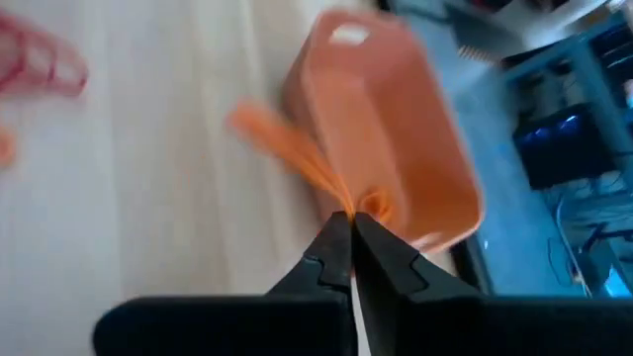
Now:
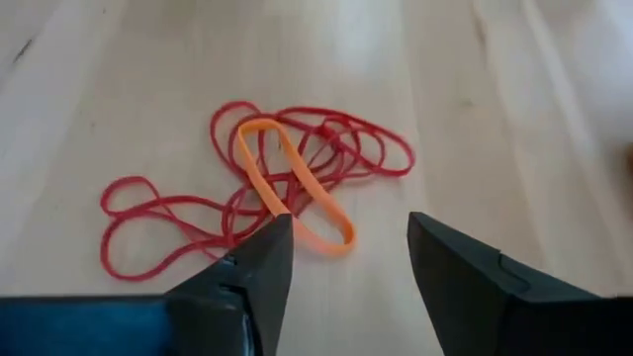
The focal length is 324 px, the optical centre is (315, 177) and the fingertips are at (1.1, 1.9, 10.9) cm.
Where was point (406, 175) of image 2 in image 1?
[82, 92]
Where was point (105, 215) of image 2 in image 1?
out of view
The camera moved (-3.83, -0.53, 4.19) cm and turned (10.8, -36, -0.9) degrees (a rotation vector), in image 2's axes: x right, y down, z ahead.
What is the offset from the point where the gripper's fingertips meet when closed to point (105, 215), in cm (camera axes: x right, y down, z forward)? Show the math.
Same point in image 1: out of view, so can't triangulate
Depth by eye ≈ 15.1 cm
Right of the camera = (x - centre x) * depth / focal length = (105 - 315) * 15.1 / 324 = -9.8 cm
Down from the camera = (y - centre y) * depth / focal length = (215 - 177) * 15.1 / 324 = 1.8 cm
From the fingertips = (right, down, depth) - fingertips = (-9.8, 1.8, 15.1) - (1.1, 1.9, 10.9) = (-10.9, -0.1, 4.2) cm
Is that point where the fingertips would close? no
